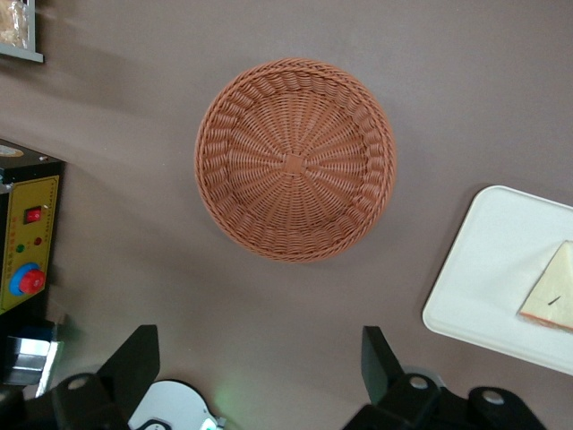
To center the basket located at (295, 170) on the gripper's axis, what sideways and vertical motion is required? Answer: Right by 2.5 centimeters; up by 6.4 centimeters.
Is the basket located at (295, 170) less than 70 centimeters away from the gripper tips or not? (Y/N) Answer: Y.
